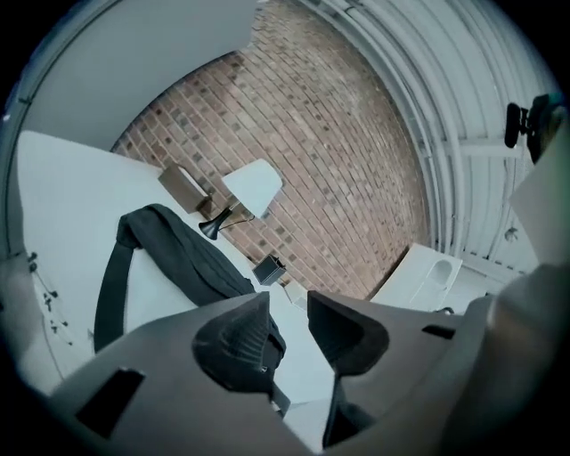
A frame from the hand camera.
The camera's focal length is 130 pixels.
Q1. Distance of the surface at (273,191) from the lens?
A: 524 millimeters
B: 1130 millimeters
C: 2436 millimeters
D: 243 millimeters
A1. A

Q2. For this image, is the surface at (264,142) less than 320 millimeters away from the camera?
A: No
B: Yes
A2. A

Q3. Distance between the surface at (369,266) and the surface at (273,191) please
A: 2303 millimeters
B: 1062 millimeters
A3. B

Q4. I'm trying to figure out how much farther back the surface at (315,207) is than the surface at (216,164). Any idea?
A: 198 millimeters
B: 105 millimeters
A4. A

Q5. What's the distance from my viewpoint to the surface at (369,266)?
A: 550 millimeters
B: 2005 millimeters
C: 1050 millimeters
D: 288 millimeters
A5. C

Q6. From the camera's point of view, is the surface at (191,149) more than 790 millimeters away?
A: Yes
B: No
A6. B

